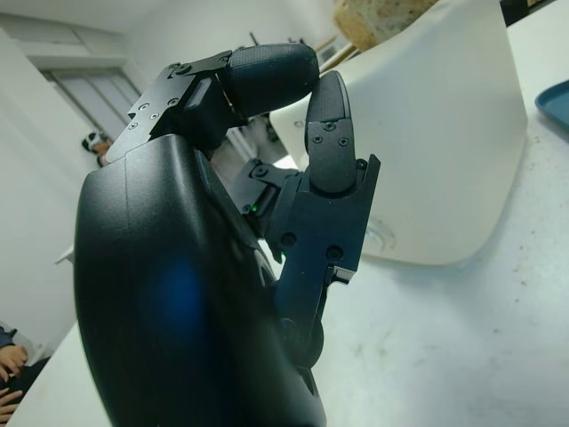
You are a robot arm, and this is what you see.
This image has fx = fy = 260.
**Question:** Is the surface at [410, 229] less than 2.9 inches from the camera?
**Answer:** No.

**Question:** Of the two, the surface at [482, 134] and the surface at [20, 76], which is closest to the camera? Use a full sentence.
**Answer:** Comparing how far the surface at [482, 134] and the surface at [20, 76] are from the camera, the nearer is the surface at [482, 134].

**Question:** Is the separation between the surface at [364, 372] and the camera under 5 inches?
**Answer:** No.

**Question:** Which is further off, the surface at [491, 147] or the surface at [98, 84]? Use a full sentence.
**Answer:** When the surface at [491, 147] and the surface at [98, 84] are compared by camera distance, the farther is the surface at [98, 84].

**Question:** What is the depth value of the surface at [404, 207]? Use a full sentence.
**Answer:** From the viewpoint of this photo, the surface at [404, 207] is 6.8 inches away.

